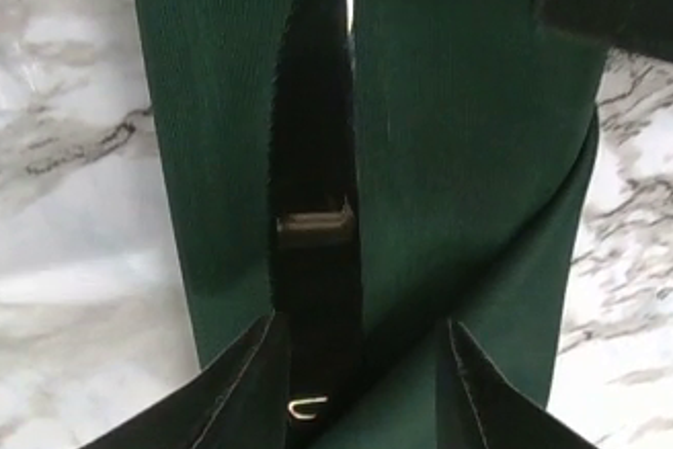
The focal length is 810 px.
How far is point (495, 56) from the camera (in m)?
0.149
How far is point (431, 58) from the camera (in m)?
0.148
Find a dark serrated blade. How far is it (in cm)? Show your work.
Position in the image: (314, 169)
Edge pixels: (269, 190), (355, 188)
Apparent span = √((355 − 269)² + (190 − 188)²) = 86 px
Actual span ≈ 1.7 cm
Depth = focal length × actual span / apparent span = 810 × 1.7 / 86 = 16.0 cm
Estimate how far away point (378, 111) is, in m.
0.152
